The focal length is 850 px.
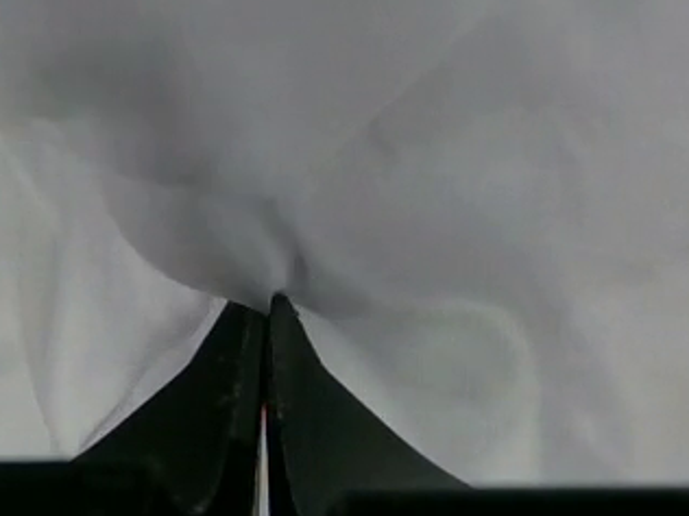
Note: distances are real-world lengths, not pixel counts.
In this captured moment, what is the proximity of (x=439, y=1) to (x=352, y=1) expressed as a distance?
0.64 inches

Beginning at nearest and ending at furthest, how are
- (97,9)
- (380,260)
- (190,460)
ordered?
(190,460) → (97,9) → (380,260)

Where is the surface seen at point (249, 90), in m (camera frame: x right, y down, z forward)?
(-0.018, -0.031, 0.157)

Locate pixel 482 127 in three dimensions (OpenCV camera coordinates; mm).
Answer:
(27, -26, 169)

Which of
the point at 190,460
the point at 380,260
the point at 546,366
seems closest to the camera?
the point at 190,460

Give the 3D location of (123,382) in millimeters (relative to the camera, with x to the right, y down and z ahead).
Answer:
(-47, 26, 180)

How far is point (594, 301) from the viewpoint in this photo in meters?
0.200

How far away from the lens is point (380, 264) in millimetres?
177

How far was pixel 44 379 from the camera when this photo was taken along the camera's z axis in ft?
0.602

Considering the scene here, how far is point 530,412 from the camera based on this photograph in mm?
211

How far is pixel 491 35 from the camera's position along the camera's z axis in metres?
0.161

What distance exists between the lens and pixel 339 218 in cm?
17.0

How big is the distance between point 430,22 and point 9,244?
9.4 cm

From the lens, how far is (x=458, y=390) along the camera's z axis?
20.0 cm

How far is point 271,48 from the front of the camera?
15.4 cm

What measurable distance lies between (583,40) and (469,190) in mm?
35

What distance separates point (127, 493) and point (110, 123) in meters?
0.130

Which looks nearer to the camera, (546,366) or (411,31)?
(411,31)

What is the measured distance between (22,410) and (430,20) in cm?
12.2

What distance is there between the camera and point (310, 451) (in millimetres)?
84

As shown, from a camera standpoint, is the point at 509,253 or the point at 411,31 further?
the point at 509,253

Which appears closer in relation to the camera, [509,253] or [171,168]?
[171,168]

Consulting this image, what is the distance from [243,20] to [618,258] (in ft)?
0.328
